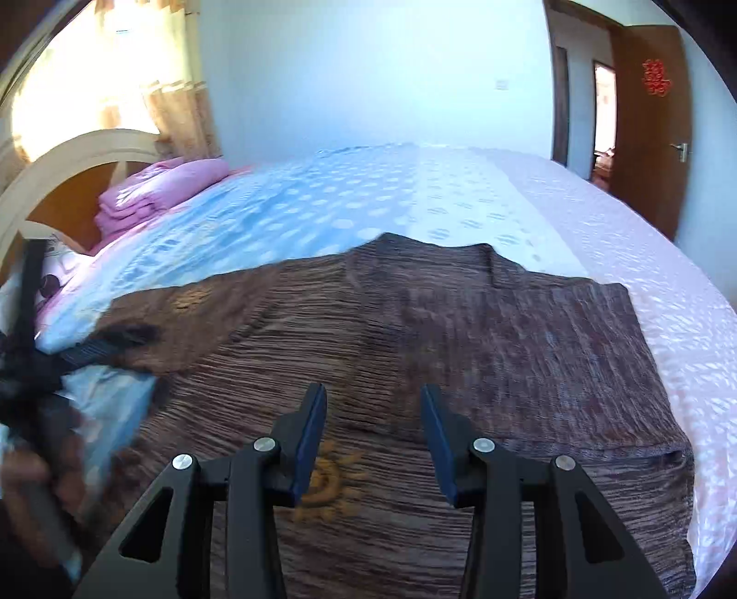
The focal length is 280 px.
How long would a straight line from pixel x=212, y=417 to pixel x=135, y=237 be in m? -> 0.776 m
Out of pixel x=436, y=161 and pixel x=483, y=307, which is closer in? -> pixel x=483, y=307
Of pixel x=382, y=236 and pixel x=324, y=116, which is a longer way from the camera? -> pixel x=324, y=116
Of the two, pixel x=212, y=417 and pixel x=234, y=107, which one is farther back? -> pixel x=234, y=107
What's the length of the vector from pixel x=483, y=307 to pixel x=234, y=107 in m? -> 2.561 m
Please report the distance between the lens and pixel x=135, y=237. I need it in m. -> 0.585 m
